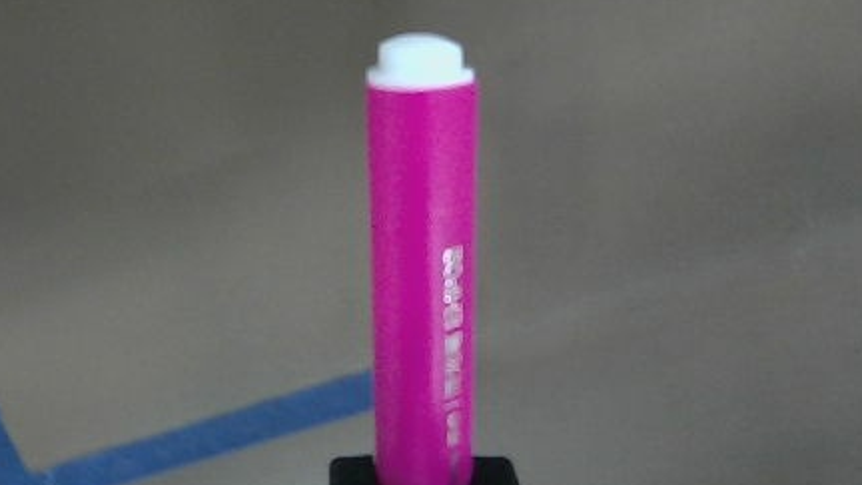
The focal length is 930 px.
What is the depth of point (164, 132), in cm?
18.8
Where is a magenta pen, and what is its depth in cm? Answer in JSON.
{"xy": [420, 88], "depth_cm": 12.9}
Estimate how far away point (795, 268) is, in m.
0.19
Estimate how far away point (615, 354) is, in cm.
20.1
